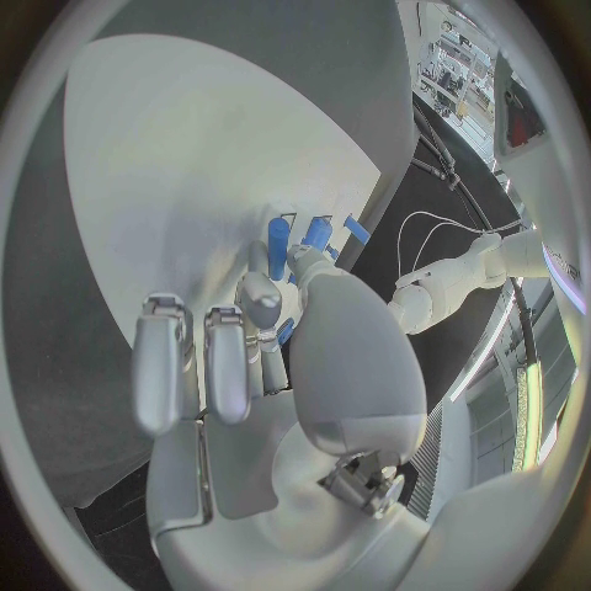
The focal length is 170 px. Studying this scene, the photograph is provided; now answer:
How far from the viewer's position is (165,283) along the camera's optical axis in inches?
3.22

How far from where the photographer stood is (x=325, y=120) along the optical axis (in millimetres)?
99

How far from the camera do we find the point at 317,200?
156 millimetres

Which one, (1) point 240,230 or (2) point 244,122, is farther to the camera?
(1) point 240,230

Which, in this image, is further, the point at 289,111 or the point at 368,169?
the point at 368,169

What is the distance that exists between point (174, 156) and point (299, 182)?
0.311 feet

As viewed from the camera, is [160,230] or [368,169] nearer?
[160,230]

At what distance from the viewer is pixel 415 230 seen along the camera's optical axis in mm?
571

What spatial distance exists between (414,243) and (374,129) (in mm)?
612

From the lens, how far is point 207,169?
0.066 meters

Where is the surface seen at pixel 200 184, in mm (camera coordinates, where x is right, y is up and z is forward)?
(-44, 44, 68)

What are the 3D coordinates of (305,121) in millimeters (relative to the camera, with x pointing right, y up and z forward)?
(11, 94, 88)

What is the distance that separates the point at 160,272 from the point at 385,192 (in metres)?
0.527

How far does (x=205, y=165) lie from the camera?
6.4 cm

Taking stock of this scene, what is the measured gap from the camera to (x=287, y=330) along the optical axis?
1.171 feet

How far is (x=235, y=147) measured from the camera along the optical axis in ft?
0.229

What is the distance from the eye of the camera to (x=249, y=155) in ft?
0.257

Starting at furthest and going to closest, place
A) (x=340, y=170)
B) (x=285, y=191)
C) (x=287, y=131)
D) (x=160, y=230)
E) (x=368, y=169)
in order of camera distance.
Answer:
1. (x=368, y=169)
2. (x=340, y=170)
3. (x=285, y=191)
4. (x=287, y=131)
5. (x=160, y=230)

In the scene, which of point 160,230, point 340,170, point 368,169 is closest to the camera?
point 160,230

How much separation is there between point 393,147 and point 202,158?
0.348m

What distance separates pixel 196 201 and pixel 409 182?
2.526 feet

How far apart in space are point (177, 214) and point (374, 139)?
0.794ft

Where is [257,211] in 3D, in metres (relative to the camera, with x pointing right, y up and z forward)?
(-0.022, 0.046, 0.108)
